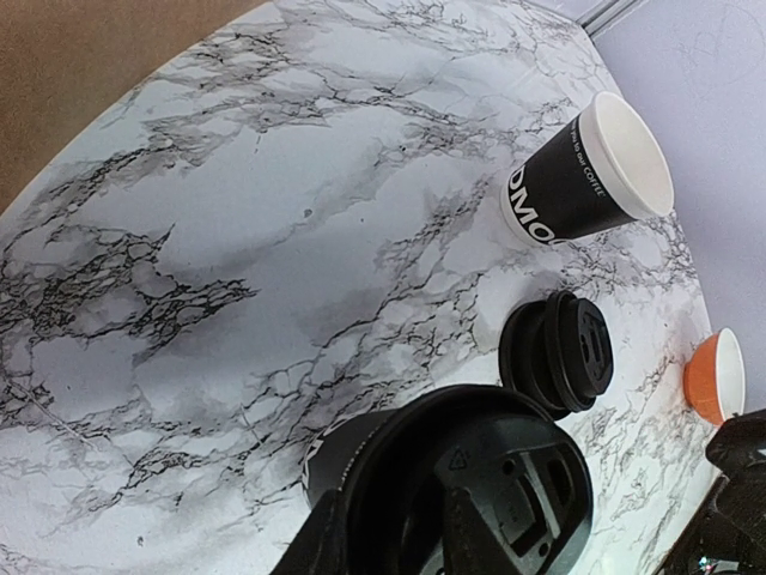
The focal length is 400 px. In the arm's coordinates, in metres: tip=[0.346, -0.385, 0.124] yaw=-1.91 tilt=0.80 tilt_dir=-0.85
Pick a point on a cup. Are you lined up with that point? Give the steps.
Cup: pixel (600, 176)
Where the gripper would land if lowered straight down: (393, 505)
Gap right in the picture: about 0.147 m
Gap up in the picture: about 0.145 m
Picture right, in the arm's axes = (cos(yaw), sin(yaw)) = (cos(-1.91), sin(-1.91)) = (-0.333, -0.943)
Picture up, in the arm's axes = (-sin(yaw), cos(yaw)) = (0.943, -0.333)
Move = gap right * picture right + gap up * picture up = 0.147 * (-0.333, -0.943) + 0.145 * (0.943, -0.333) = (0.088, -0.187) m
Target = tip + move = (0.346, -0.385) + (0.088, -0.187) = (0.434, -0.572) m
Length of the move = sqrt(0.088^2 + (-0.187)^2) = 0.207 m
Lined up (within 0.02 m)? 0.207 >= 0.02, so no
